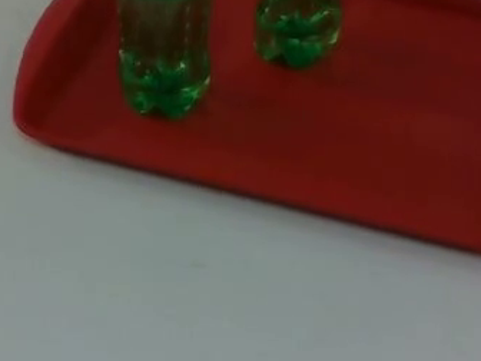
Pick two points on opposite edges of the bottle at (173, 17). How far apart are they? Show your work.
Actual size: about 5.8 cm
Endpoints: (119, 17), (209, 17)
Apparent size = 209 - 119 = 90 px
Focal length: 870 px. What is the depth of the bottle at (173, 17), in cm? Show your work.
Distance = focal length * actual size / apparent size = 870 * 5.8 / 90 = 56.1 cm
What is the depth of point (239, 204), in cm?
55.1
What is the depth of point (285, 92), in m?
0.617
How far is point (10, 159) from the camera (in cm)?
58.9
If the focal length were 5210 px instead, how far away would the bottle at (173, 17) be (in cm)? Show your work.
Distance = focal length * actual size / apparent size = 5210 * 5.8 / 90 = 335.8 cm
